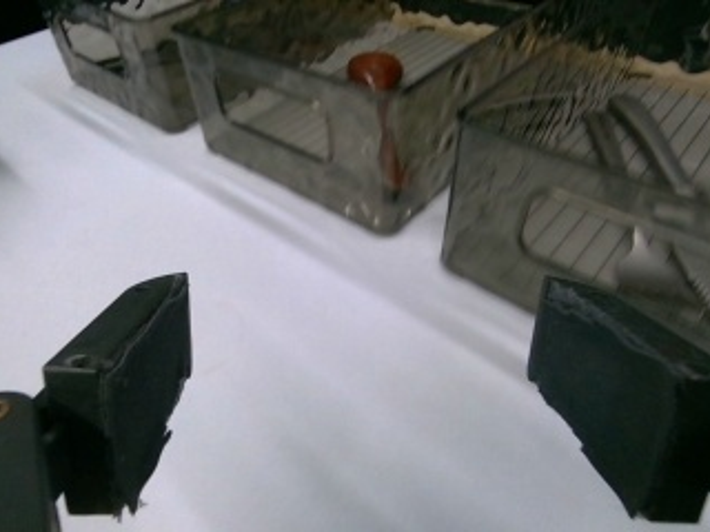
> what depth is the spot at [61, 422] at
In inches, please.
It's 2.4 inches away.
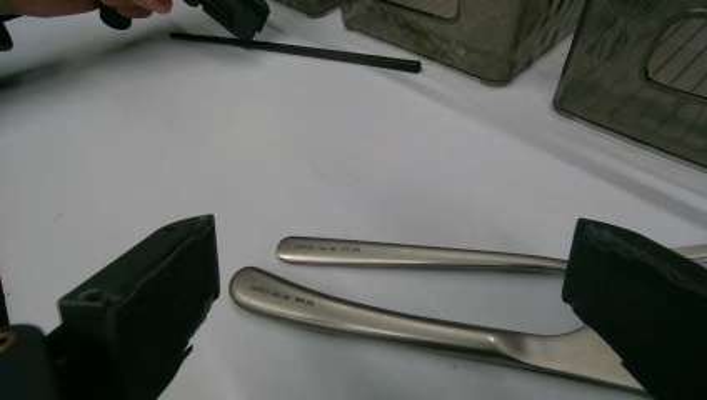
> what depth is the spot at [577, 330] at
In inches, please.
It's 4.8 inches away.
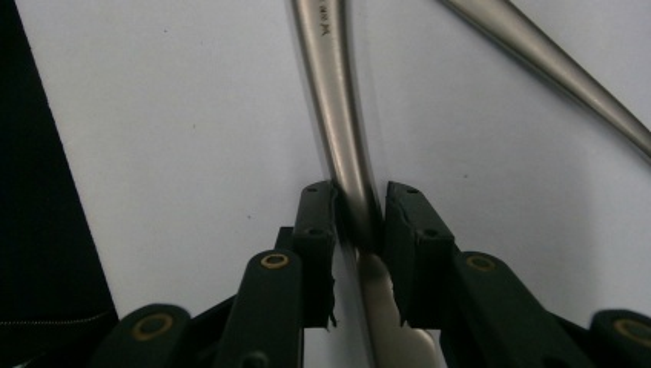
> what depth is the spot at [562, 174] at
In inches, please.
It's 4.2 inches away.
